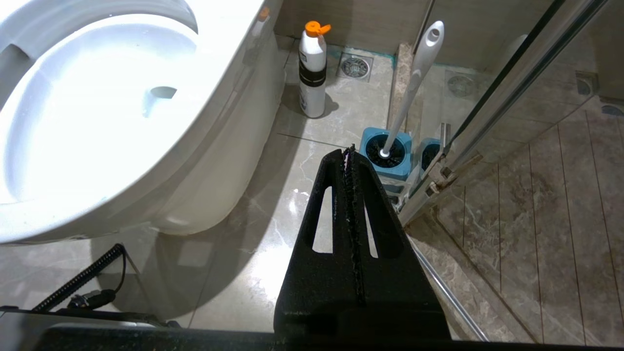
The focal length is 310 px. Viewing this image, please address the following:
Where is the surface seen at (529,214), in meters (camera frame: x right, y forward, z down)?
(0.461, 0.658, 0.081)

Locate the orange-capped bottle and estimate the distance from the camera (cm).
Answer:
(312,72), 65.6 cm

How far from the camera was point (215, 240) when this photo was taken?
2.266ft

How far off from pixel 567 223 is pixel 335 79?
627 mm

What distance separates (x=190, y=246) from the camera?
68.7 cm

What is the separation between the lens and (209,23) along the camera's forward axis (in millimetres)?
400

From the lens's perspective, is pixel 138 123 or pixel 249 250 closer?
pixel 138 123

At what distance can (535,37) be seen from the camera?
0.236 meters

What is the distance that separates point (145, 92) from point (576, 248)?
0.898 m

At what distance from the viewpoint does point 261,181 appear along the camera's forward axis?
0.737 m

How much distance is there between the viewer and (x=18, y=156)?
416 mm

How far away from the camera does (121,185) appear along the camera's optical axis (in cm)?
31.7

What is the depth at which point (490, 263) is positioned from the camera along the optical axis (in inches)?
24.37

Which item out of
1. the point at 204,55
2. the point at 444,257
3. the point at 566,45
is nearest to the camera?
the point at 566,45

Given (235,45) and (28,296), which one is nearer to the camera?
(235,45)

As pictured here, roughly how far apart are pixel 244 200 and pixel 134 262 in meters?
0.269

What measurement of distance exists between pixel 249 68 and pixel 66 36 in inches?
11.77

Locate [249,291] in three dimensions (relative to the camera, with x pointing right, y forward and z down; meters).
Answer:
(-0.128, 0.647, 0.239)
